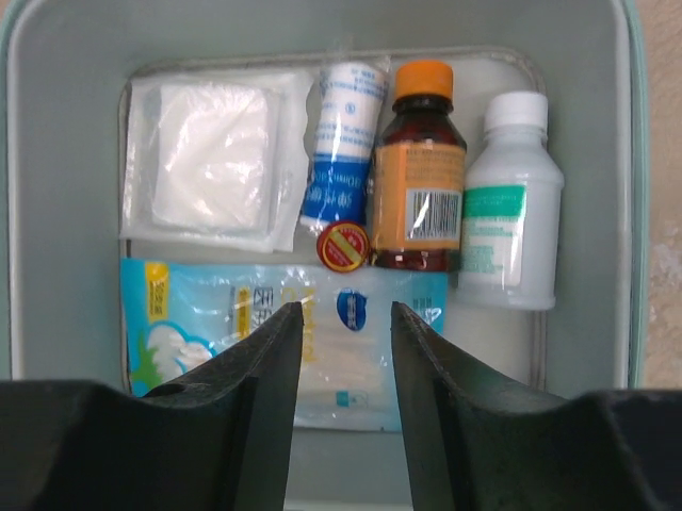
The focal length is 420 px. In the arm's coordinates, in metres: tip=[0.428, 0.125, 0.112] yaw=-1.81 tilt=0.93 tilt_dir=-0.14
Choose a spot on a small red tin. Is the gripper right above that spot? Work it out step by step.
Small red tin: pixel (342, 247)
Going straight down, the gripper lands at: (362, 303)
Offset right in the picture ≈ -0.008 m
Offset up in the picture ≈ 0.027 m
Picture right, in the arm's axes = (cos(yaw), sin(yaw)) = (cos(-1.81), sin(-1.81)) = (-0.237, -0.972)
Picture up, in the arm's axes = (-sin(yaw), cos(yaw)) = (0.972, -0.237)
Move = offset right × picture right + offset up × picture up = -0.008 × (-0.237, -0.972) + 0.027 × (0.972, -0.237) = (0.028, 0.001) m
Goal = tip + move = (0.428, 0.125) + (0.028, 0.001) = (0.456, 0.126) m
Length of the move = √(0.028² + 0.001²) = 0.028 m
Lined up (within 0.02 m)? 0.028 ≥ 0.02, so no
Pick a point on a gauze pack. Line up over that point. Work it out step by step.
Gauze pack: pixel (208, 154)
Going straight down, the gripper lands at: (362, 303)
Offset right in the picture ≈ -0.082 m
Offset up in the picture ≈ 0.078 m
Picture right, in the arm's axes = (cos(yaw), sin(yaw)) = (cos(-1.81), sin(-1.81)) = (-0.237, -0.972)
Picture up, in the arm's axes = (-sin(yaw), cos(yaw)) = (0.972, -0.237)
Move = offset right × picture right + offset up × picture up = -0.082 × (-0.237, -0.972) + 0.078 × (0.972, -0.237) = (0.095, 0.061) m
Goal = tip + move = (0.428, 0.125) + (0.095, 0.061) = (0.523, 0.186) m
Length of the move = √(0.095² + 0.061²) = 0.113 m
Already lined up (within 0.02 m)? 0.113 ≥ 0.02, so no
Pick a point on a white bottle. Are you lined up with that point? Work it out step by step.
White bottle: pixel (512, 209)
Going straight down, the gripper lands at: (362, 303)
Offset right in the picture ≈ 0.069 m
Offset up in the picture ≈ 0.043 m
Picture right, in the arm's axes = (cos(yaw), sin(yaw)) = (cos(-1.81), sin(-1.81)) = (-0.237, -0.972)
Picture up, in the arm's axes = (-sin(yaw), cos(yaw)) = (0.972, -0.237)
Move = offset right × picture right + offset up × picture up = 0.069 × (-0.237, -0.972) + 0.043 × (0.972, -0.237) = (0.025, -0.077) m
Goal = tip + move = (0.428, 0.125) + (0.025, -0.077) = (0.453, 0.048) m
Length of the move = √(0.025² + (-0.077)²) = 0.081 m
Lined up (within 0.02 m)? 0.081 ≥ 0.02, so no
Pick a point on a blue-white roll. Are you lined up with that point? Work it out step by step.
Blue-white roll: pixel (346, 133)
Going straight down, the gripper lands at: (362, 303)
Offset right in the picture ≈ -0.006 m
Offset up in the picture ≈ 0.083 m
Picture right, in the arm's axes = (cos(yaw), sin(yaw)) = (cos(-1.81), sin(-1.81)) = (-0.237, -0.972)
Picture up, in the arm's axes = (-sin(yaw), cos(yaw)) = (0.972, -0.237)
Move = offset right × picture right + offset up × picture up = -0.006 × (-0.237, -0.972) + 0.083 × (0.972, -0.237) = (0.082, -0.014) m
Goal = tip + move = (0.428, 0.125) + (0.082, -0.014) = (0.510, 0.111) m
Length of the move = √(0.082² + (-0.014)²) = 0.083 m
Lined up (within 0.02 m)? 0.083 ≥ 0.02, so no
